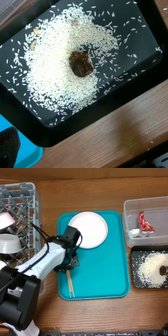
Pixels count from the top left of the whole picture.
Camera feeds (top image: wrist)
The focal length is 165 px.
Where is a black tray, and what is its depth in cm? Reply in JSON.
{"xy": [149, 31], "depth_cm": 25.8}
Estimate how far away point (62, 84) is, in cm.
28.1
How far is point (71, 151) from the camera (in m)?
0.345
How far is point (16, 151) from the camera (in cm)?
9.4
